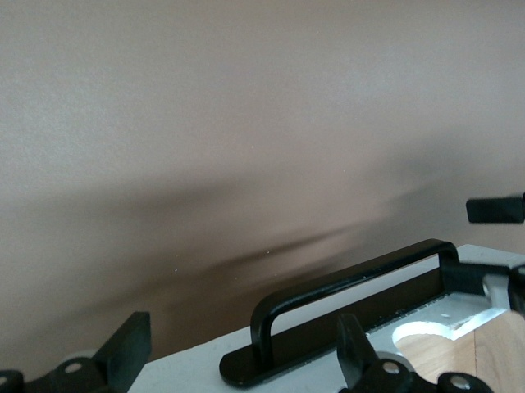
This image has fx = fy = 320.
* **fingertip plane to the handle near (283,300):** 2.7 cm
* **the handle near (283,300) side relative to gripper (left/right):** right
